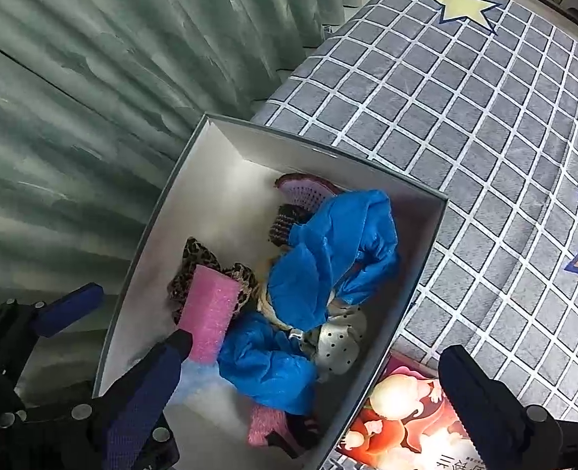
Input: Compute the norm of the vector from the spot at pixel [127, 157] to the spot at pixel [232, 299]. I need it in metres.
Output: Approx. 0.502m
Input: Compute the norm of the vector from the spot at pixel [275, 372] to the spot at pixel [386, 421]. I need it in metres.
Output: Approx. 0.095m
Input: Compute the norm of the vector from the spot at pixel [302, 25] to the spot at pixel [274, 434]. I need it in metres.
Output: Approx. 1.072m
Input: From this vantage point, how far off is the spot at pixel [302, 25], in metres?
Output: Approx. 0.857m
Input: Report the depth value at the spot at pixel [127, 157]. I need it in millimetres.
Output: Approx. 574mm
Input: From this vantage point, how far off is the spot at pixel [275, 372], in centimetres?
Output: Approx. 19.7cm
